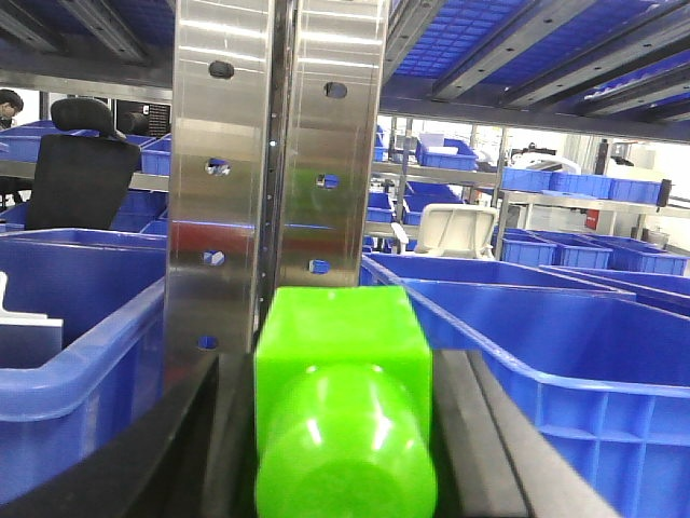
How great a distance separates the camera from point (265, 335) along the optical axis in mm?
100

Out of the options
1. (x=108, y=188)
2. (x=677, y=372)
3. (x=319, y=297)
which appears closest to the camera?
(x=319, y=297)

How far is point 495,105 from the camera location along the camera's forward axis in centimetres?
101.4

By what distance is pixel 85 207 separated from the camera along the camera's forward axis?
2197mm

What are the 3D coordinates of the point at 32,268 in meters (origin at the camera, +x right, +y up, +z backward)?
(-0.353, -0.038, -0.632)

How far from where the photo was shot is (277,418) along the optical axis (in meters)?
0.090

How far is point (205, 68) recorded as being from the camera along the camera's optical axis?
0.874 feet

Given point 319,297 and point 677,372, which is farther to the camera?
point 677,372

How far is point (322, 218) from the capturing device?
292 mm

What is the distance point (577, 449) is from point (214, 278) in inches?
8.53

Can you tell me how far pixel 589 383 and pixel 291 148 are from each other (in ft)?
0.669

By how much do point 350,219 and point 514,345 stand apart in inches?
19.23

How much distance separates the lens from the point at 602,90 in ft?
3.222

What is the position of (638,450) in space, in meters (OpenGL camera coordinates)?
(0.165, -0.116, -0.289)

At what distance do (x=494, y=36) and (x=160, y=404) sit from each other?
739 millimetres

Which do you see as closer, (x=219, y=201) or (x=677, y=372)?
(x=219, y=201)

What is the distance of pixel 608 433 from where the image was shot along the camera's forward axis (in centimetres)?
28.9

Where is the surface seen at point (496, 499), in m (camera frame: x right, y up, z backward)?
(0.022, -0.035, -0.071)

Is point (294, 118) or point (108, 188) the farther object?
point (108, 188)

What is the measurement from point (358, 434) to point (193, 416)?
0.030m

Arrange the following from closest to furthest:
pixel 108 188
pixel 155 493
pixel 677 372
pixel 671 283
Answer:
pixel 155 493 < pixel 677 372 < pixel 671 283 < pixel 108 188

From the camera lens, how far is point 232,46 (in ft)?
0.872

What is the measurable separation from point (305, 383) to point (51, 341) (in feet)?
0.611
